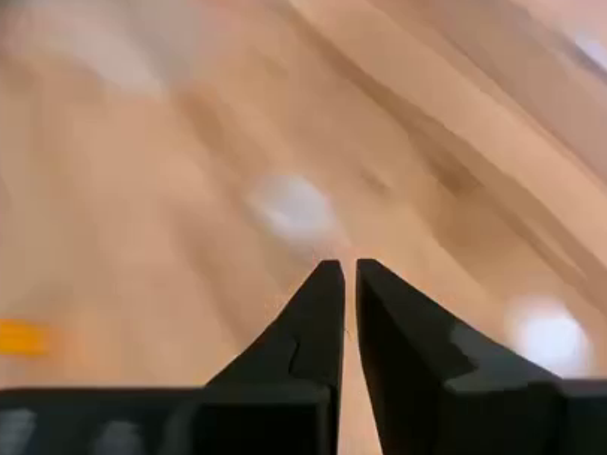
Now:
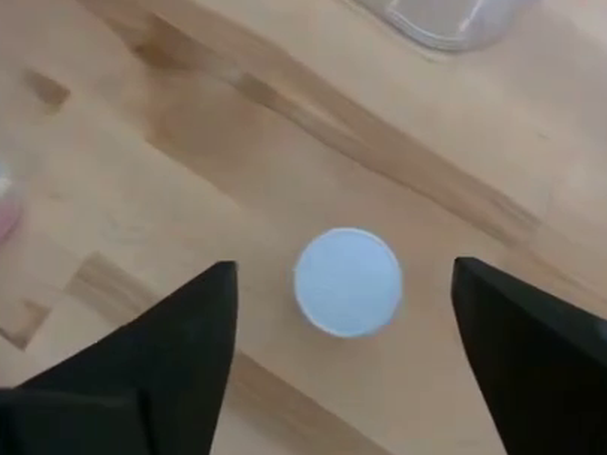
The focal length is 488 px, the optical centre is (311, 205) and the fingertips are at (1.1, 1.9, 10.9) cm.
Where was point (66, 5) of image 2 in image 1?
[401, 138]
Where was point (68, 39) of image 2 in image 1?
[397, 159]
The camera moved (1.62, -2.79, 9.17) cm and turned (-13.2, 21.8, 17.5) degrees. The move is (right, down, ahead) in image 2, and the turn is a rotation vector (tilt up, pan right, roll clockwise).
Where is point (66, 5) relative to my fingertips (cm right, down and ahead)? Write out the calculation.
In image 1: (401, 138)
Lens distortion: small
Corrected for the turn = (401, 138) rotated by (13.2, -21.8, -17.5) degrees = (170, 20)
Parallax in x = 170 - 66 = 104 px
Pixels from centre = 170 - 311 = -141 px
Depth = (focal length * move right - pixels from centre * move ahead) / parallax = (488 * 1.62 - (-141) * 9.17) / 104 = (790.56 - (-1292.97)) / 104 = 2083.53 / 104 = 20.0 cm
Right of the camera = (x - centre x) * depth / focal length = (66 - 311) * 20.0 / 488 = -10.0 cm
Down from the camera = (y - centre y) * depth / focal length = (5 - 205) * 20.0 / 488 = -8.2 cm
Offset = (right, down, depth) - fingertips = (-10.0, -8.2, 20.0) - (1.1, 1.9, 10.9) = (-11.1, -10.1, 9.1) cm
Between the fingers? no
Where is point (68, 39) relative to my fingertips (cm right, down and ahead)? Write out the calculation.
In image 1: (397, 159)
Lens distortion: small
Corrected for the turn = (397, 159) rotated by (13.2, -21.8, -17.5) degrees = (173, 44)
Parallax in x = 173 - 68 = 105 px
Pixels from centre = 173 - 311 = -138 px
Depth = (focal length * move right - pixels from centre * move ahead) / parallax = (488 * 1.62 - (-138) * 9.17) / 105 = (790.56 - (-1265.46)) / 105 = 2056.02 / 105 = 19.6 cm
Right of the camera = (x - centre x) * depth / focal length = (68 - 311) * 19.6 / 488 = -9.8 cm
Down from the camera = (y - centre y) * depth / focal length = (39 - 205) * 19.6 / 488 = -6.7 cm
Offset = (right, down, depth) - fingertips = (-9.8, -6.7, 19.6) - (1.1, 1.9, 10.9) = (-10.9, -8.6, 8.7) cm
Between the fingers? no
